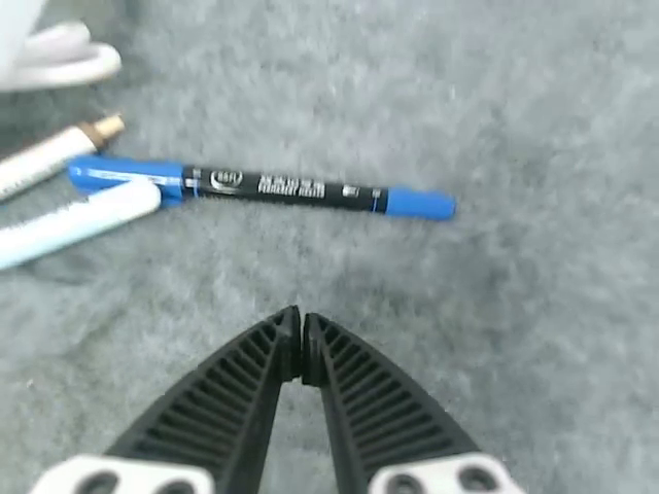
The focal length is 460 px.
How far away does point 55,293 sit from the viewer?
6.64 inches

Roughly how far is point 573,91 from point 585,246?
0.221 feet

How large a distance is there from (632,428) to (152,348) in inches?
6.89

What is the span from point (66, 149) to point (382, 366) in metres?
0.149

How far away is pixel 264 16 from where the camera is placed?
19.6cm

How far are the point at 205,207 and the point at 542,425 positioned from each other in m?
0.147

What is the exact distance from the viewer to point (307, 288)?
0.173 metres

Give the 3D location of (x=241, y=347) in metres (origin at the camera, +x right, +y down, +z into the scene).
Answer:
(-0.024, 0.024, 0.114)

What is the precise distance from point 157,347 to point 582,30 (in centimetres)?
21.9

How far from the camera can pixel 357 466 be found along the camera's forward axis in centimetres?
7.9

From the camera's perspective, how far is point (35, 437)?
0.158 metres

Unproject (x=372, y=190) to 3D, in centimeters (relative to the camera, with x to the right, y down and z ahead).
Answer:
(1.3, -2.2, 17.8)

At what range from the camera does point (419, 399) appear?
95 millimetres

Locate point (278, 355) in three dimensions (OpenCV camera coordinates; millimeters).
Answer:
(-15, 27, 116)

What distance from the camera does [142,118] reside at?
18.4 centimetres

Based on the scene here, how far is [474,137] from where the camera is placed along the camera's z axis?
0.190m

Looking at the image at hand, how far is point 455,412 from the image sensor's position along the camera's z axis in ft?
0.546

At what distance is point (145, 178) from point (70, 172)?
0.095ft
